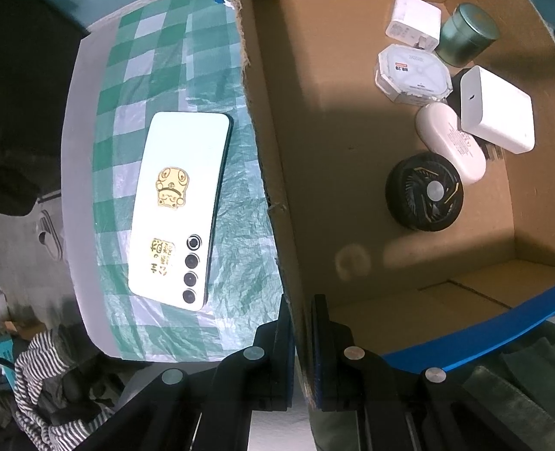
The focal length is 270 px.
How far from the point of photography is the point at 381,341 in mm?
126

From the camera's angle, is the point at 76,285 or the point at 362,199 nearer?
the point at 362,199

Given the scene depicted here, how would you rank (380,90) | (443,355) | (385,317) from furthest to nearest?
(380,90) → (385,317) → (443,355)

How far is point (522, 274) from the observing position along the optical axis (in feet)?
0.474

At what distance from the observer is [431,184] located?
0.161m

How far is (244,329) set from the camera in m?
0.204

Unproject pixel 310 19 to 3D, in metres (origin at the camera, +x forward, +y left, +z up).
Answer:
(0.189, -0.026, 0.192)

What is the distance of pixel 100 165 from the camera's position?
209 millimetres

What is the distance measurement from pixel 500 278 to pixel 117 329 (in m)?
0.349

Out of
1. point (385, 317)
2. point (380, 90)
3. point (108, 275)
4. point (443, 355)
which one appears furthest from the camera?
point (108, 275)

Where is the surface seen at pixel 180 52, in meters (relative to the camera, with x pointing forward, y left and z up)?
(0.200, 0.096, 0.163)

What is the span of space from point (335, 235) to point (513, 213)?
185 millimetres

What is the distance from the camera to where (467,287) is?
15.8cm

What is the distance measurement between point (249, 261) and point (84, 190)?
18.3cm

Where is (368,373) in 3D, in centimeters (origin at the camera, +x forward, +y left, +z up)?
(6.6, -2.6, -4.4)

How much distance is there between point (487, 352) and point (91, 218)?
313 millimetres

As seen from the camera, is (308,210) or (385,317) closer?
(385,317)

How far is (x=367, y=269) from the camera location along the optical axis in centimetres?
19.3

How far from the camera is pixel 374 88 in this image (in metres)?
0.188

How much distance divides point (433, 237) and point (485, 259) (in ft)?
0.214

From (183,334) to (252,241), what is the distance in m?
0.105

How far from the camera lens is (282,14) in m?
0.190
